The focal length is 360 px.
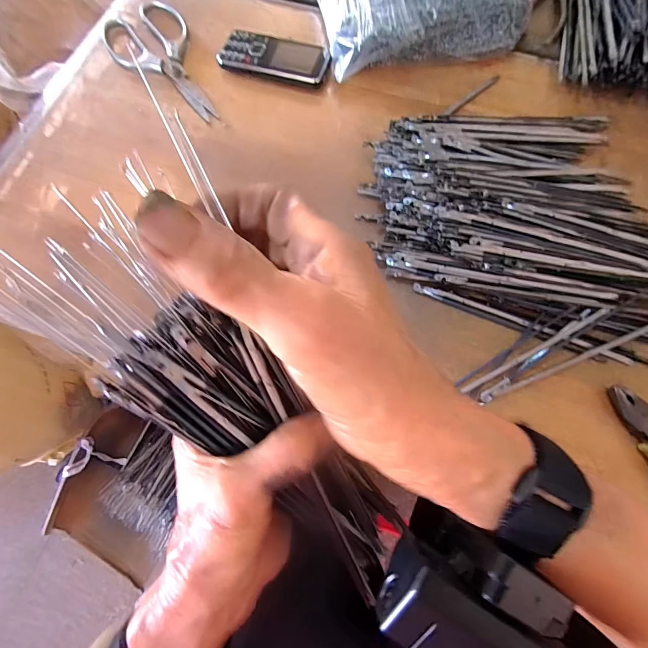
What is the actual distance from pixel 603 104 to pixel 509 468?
466 millimetres

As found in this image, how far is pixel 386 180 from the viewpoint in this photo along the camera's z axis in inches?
13.36

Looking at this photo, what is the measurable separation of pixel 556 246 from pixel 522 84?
0.231 meters

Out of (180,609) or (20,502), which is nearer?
(180,609)

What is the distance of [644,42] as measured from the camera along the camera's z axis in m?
0.354

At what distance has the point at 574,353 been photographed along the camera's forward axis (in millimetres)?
301

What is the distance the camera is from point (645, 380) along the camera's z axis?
0.297m

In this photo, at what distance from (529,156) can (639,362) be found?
0.691 feet

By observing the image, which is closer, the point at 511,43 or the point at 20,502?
the point at 511,43

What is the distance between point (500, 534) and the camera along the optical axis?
0.131 meters

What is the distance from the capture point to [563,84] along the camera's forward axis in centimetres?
40.2

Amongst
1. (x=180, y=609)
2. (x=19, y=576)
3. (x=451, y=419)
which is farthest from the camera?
(x=19, y=576)

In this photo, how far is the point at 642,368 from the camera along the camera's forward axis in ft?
0.981

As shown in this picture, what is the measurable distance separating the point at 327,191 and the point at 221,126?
0.497 ft

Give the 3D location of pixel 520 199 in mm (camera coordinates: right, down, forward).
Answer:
(168, -107, 306)

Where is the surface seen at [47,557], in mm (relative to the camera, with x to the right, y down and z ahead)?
(-642, 543, 826)

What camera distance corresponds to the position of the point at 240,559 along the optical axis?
16.0 cm

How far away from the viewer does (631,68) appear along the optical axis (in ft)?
1.189

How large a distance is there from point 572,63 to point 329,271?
0.470 metres

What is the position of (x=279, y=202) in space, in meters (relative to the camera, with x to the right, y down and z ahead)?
(-0.019, -0.052, 0.153)

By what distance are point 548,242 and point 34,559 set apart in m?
1.184

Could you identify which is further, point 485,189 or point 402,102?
point 402,102

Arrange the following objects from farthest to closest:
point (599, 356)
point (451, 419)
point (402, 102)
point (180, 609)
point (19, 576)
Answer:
point (19, 576), point (402, 102), point (599, 356), point (180, 609), point (451, 419)
